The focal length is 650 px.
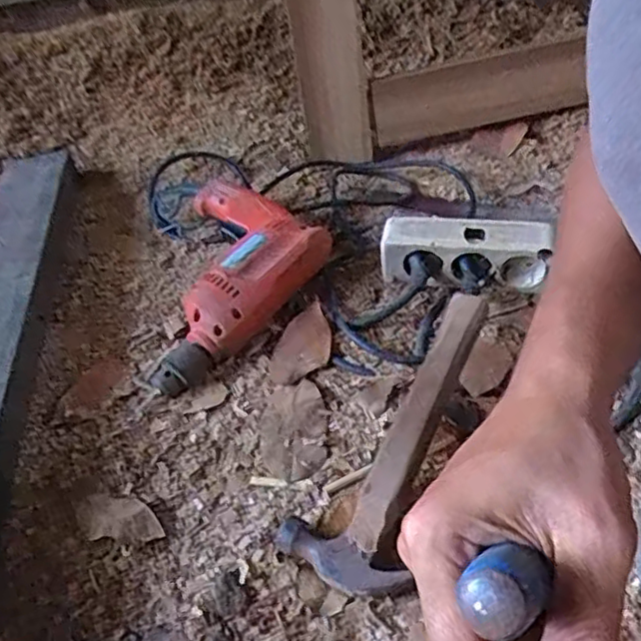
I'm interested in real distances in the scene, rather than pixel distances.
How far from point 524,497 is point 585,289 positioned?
0.118m

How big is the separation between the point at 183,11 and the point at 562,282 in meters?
0.726

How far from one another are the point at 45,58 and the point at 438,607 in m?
0.879

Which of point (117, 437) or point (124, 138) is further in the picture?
point (124, 138)

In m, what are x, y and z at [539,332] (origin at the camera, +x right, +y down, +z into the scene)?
(0.101, 0.006, 0.297)

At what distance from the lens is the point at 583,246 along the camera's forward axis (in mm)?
336

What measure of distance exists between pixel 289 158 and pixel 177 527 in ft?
1.590

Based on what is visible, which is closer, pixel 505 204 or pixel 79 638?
pixel 79 638

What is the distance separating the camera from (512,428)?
0.826ft

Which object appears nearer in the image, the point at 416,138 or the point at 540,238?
the point at 540,238

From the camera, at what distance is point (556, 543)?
0.222 metres

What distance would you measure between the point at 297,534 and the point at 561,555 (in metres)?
0.245

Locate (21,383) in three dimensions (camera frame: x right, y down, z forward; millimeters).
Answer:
(-265, 56, 573)

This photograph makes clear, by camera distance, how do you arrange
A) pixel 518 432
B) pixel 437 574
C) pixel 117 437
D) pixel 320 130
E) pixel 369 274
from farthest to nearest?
pixel 320 130, pixel 369 274, pixel 117 437, pixel 518 432, pixel 437 574

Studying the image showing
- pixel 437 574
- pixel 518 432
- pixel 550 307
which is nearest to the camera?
pixel 437 574

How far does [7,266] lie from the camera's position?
2.035 ft

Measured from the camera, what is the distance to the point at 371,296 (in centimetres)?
61.2

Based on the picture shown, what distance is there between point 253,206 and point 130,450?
0.884 feet

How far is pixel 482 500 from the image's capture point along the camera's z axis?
0.764 feet

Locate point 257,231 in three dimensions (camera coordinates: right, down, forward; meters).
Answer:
(-0.060, -0.084, 0.609)

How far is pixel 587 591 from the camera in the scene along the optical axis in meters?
0.214

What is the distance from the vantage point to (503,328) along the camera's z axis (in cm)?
58.2

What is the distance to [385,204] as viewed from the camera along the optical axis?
0.708 meters
